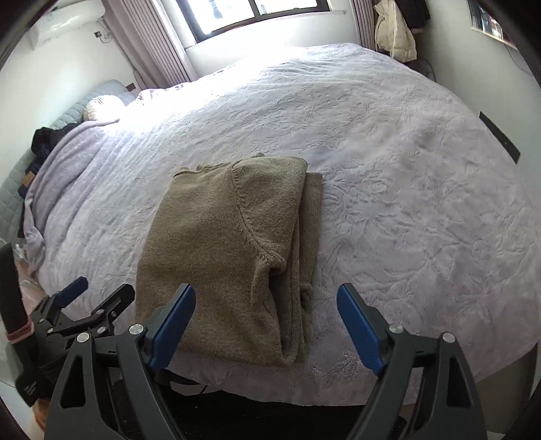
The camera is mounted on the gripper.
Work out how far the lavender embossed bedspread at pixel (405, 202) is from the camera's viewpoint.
20.9 cm
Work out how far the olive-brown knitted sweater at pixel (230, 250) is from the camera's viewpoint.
19.0 cm
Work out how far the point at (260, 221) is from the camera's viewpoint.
19.3 cm
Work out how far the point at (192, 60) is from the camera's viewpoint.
143.5 cm
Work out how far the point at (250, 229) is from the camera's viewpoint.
18.9 cm
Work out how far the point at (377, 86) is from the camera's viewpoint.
40.6 cm
